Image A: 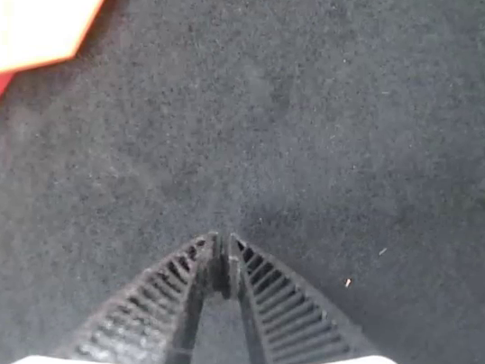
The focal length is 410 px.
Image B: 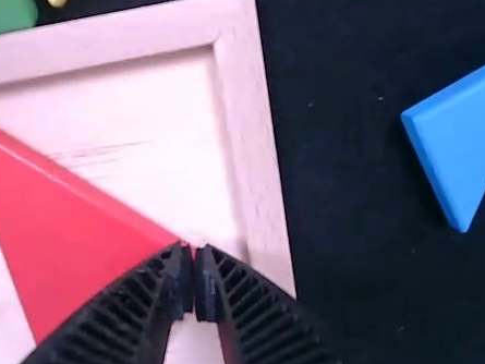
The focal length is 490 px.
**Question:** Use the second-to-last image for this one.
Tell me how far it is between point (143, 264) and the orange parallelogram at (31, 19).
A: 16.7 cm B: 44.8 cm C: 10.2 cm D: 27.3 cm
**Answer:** C

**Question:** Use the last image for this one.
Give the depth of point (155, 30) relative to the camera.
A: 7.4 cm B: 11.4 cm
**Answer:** B

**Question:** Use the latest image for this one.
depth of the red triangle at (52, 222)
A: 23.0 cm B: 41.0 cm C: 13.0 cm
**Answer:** C

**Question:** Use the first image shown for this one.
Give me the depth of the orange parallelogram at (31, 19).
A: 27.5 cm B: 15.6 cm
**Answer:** B

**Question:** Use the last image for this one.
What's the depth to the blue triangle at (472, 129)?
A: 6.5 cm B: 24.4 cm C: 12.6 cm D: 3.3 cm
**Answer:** C

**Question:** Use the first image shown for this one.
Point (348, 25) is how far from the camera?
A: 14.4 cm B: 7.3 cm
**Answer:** A

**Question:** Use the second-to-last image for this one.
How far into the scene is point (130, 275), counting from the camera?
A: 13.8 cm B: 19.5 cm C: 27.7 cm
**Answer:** A

